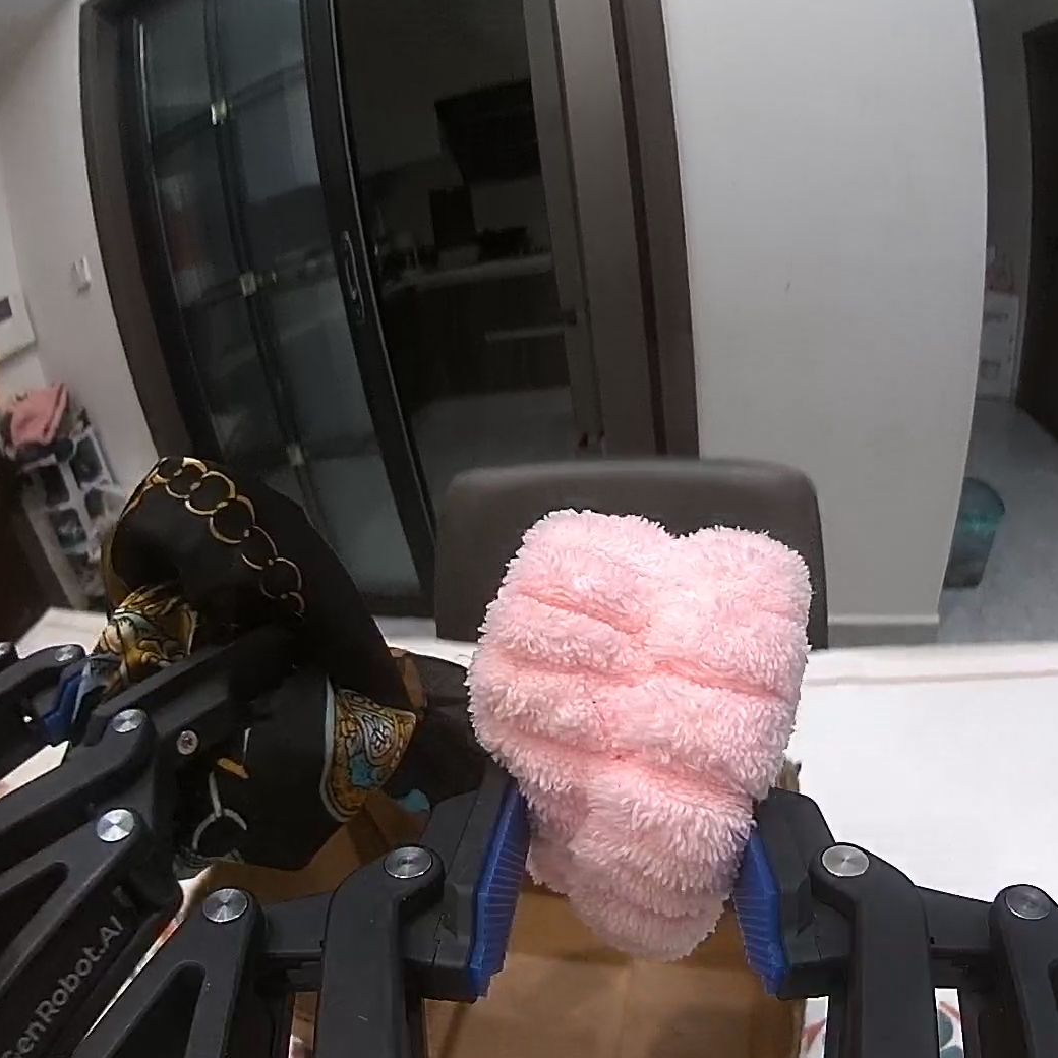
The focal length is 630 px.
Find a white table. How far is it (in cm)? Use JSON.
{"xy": [971, 774], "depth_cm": 37.4}
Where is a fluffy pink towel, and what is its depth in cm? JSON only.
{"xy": [650, 693], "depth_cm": 9.1}
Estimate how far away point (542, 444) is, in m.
2.743
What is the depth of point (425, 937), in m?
0.067
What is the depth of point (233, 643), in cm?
11.5
